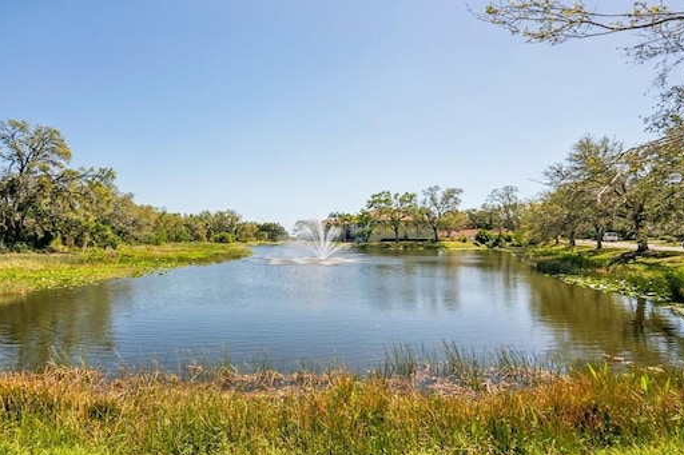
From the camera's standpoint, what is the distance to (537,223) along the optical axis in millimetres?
48956

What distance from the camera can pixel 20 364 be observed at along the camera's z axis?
11044mm

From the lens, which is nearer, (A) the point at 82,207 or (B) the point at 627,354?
(B) the point at 627,354

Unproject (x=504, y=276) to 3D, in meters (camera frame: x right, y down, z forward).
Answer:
(11.34, 3.51, 32.76)

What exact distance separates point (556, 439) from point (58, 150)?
167ft

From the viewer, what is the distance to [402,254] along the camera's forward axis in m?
64.7

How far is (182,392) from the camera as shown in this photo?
768 cm

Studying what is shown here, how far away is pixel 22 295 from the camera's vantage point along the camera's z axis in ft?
72.3

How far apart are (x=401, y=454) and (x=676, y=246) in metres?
44.5

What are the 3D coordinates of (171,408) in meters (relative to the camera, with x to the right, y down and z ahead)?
(-2.55, 2.72, 6.62)

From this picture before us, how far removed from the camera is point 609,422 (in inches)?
256

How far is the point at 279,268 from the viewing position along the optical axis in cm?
3963

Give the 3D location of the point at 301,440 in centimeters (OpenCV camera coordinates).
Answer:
(-55, 288, 604)

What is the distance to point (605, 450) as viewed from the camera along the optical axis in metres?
5.63

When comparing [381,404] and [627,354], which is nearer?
[381,404]

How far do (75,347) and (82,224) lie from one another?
3832 cm

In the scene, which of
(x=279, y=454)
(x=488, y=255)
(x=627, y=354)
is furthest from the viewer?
(x=488, y=255)

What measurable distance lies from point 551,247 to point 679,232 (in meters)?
36.3

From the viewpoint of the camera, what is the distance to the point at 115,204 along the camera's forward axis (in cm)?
6535

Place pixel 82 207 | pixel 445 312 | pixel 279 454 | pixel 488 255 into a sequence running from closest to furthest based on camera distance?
pixel 279 454
pixel 445 312
pixel 82 207
pixel 488 255

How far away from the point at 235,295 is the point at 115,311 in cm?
619

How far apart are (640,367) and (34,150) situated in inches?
2000

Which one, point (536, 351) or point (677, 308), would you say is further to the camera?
point (677, 308)
